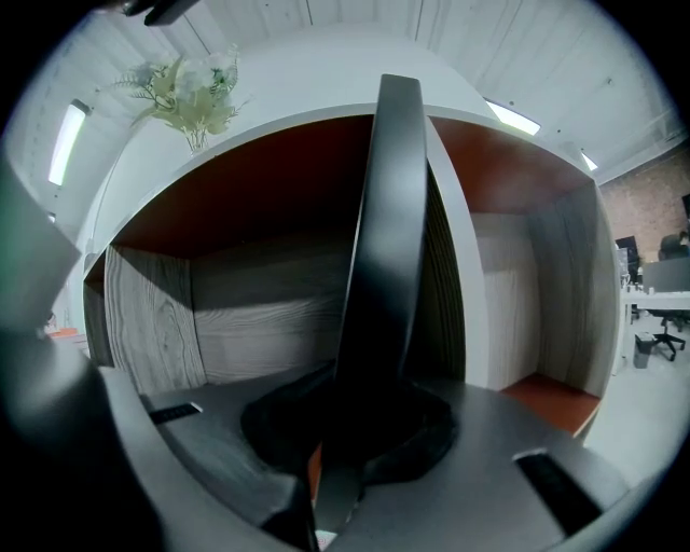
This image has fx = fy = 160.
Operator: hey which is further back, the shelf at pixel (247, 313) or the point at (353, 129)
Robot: the shelf at pixel (247, 313)
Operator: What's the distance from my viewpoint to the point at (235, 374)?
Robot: 19.0 cm
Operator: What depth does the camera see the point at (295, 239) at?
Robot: 20.1 cm
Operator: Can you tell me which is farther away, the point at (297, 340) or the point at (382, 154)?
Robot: the point at (297, 340)
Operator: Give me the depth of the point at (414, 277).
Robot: 6.7 cm
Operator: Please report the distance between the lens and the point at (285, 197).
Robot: 12.4 cm
